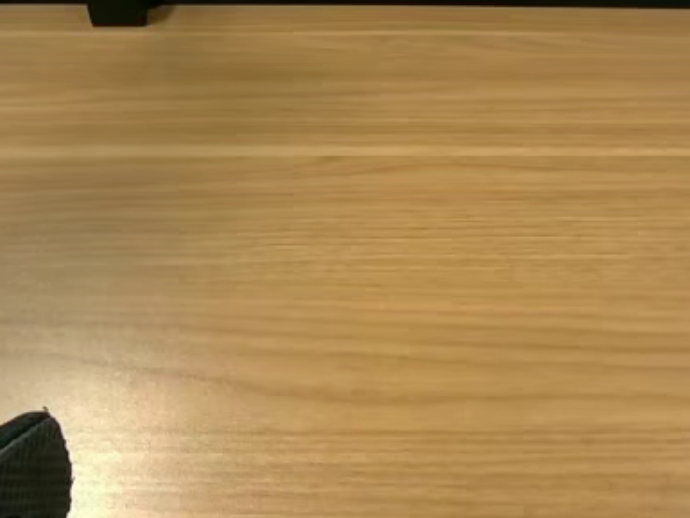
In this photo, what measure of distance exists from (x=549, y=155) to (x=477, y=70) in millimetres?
116

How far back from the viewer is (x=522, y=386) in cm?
28.1

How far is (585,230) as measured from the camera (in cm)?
35.1

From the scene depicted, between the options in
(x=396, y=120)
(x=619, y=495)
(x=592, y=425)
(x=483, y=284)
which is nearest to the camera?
(x=619, y=495)

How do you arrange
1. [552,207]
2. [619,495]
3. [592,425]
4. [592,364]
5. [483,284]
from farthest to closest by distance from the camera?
[552,207], [483,284], [592,364], [592,425], [619,495]

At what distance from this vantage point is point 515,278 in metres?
0.328

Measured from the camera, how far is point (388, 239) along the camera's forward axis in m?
0.353

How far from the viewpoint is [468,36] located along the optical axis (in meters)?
0.533

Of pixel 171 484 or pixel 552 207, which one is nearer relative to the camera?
pixel 171 484

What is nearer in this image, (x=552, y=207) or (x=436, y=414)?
(x=436, y=414)

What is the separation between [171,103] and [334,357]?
25.0cm

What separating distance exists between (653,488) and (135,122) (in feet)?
1.181

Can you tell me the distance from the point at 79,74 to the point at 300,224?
24.7cm

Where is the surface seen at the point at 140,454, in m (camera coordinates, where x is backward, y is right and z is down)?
(-0.268, -0.074, 0.071)

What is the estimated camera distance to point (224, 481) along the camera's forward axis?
25.8cm

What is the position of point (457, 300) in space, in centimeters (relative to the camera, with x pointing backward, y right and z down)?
(-31.9, 5.2, 1.8)

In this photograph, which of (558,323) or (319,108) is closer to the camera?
(558,323)

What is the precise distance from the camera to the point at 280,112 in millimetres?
453

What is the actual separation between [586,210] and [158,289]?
0.727 ft

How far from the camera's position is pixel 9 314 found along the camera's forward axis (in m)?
0.325

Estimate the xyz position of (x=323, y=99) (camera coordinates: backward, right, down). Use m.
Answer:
(-0.463, -0.014, -0.108)

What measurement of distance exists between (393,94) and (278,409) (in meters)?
0.261

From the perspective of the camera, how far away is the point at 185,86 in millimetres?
485
